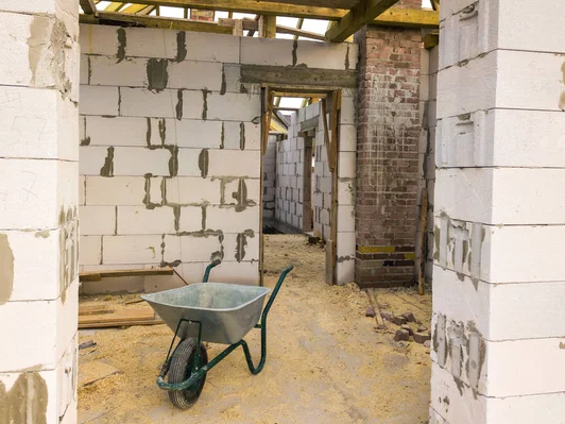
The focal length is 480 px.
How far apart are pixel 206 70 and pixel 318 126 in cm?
440

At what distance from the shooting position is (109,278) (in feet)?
20.0

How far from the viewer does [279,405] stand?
347 centimetres

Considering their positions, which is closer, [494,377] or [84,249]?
[494,377]

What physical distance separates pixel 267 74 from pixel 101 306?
11.5 feet

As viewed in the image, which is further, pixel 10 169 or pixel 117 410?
pixel 117 410

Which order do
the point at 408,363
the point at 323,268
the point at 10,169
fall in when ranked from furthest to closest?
the point at 323,268 → the point at 408,363 → the point at 10,169

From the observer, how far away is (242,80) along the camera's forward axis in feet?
20.4

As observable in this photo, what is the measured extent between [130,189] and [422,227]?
12.9 feet

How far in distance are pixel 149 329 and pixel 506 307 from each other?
370 cm

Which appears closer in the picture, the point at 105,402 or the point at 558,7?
the point at 558,7

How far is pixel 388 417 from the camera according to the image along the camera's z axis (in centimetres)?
332

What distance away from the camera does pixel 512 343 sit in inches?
93.5

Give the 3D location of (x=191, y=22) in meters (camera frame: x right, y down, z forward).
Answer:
(-1.29, -2.67, 6.81)

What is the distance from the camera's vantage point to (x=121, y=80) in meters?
5.91

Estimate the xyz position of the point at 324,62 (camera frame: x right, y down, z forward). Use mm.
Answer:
(562, -2010, 6512)

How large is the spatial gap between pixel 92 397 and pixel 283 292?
3.46 meters

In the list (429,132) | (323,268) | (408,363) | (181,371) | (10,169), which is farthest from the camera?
(323,268)

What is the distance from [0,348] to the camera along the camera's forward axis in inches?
80.4

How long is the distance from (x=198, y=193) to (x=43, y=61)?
13.7 feet

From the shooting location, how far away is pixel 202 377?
11.5ft

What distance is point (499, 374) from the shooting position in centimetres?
236

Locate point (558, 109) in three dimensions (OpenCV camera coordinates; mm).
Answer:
(1333, -493, 2375)
